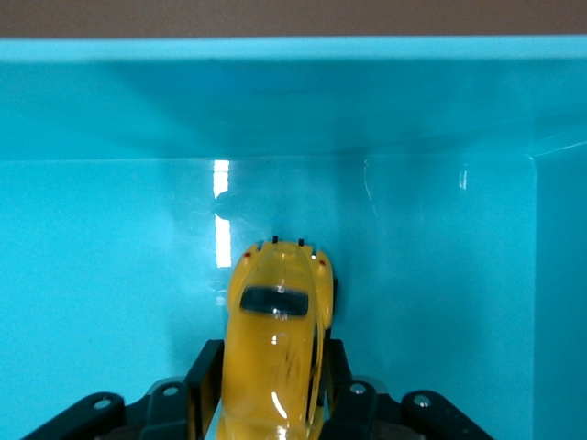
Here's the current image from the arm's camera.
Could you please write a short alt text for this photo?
A black gripper holds a yellow toy car over a blue bin.

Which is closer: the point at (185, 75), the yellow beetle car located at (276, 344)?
point at (185, 75)

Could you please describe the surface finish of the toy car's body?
Smooth and glossy

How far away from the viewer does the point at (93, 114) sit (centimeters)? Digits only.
10.6

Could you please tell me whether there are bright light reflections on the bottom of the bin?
Yes, bright white reflections are visible on the bottom of the bin.

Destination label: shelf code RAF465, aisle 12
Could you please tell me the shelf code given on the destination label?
RAF465

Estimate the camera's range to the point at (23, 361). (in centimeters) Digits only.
17.4

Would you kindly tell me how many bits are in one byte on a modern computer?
Eight bits

